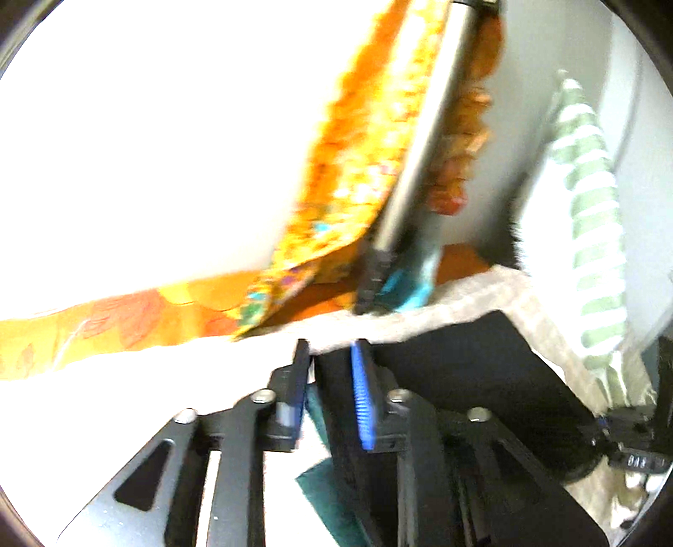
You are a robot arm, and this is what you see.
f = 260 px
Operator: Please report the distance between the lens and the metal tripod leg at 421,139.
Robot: about 0.14m
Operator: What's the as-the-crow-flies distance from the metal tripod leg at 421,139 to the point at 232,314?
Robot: about 0.19m
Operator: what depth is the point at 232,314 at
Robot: about 0.19m
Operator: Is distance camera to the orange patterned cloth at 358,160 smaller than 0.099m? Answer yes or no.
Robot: no
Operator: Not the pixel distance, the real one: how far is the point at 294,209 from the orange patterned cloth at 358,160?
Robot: about 0.07m
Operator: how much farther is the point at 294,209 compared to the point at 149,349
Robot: about 0.06m
